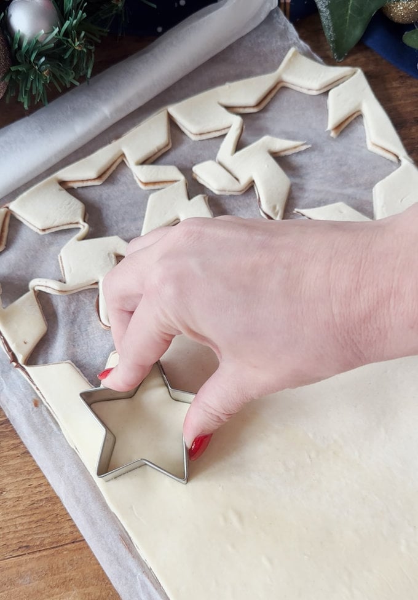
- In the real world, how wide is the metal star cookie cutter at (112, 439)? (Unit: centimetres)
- 5.0cm
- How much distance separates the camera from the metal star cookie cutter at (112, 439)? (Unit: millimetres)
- 380mm
